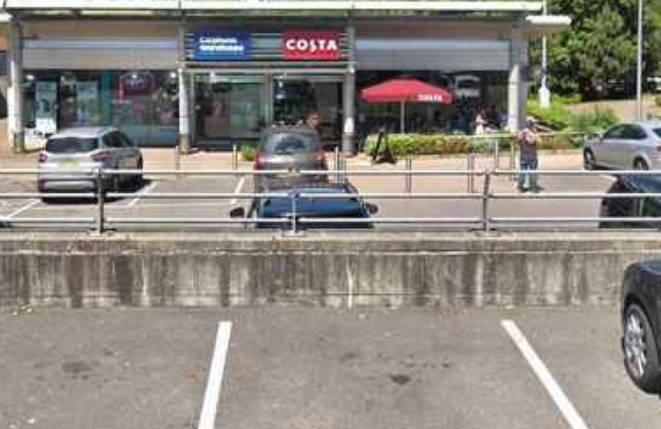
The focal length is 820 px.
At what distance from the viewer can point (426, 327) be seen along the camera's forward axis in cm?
775

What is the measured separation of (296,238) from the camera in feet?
27.5

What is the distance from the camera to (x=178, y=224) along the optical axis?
837 centimetres

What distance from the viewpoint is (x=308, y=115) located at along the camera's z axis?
96.8 ft

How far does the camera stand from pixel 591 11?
58081 mm

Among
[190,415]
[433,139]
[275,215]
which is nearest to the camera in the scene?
[190,415]

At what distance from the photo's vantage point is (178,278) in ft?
26.9

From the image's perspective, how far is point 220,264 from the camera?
820 cm

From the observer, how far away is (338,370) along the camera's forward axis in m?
6.76

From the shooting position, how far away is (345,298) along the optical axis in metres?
8.28

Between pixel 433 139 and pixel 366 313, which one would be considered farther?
pixel 433 139

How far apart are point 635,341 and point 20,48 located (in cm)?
2692

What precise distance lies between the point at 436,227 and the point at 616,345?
3.53 metres

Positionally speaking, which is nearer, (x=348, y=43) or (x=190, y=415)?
(x=190, y=415)

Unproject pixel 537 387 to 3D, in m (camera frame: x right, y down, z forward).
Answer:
(1.59, 1.32, 6.46)

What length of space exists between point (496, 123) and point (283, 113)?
792 centimetres

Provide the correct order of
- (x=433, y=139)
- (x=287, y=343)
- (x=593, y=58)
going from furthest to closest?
(x=593, y=58) > (x=433, y=139) > (x=287, y=343)

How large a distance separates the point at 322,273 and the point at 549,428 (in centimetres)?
304

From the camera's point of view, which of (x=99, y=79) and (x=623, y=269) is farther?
(x=99, y=79)

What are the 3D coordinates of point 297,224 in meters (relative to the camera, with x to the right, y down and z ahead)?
(-0.35, 0.09, 8.76)

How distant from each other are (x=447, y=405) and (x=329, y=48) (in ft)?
76.9

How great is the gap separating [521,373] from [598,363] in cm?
72

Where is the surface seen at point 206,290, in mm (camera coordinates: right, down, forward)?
(-1241, 754, 8223)
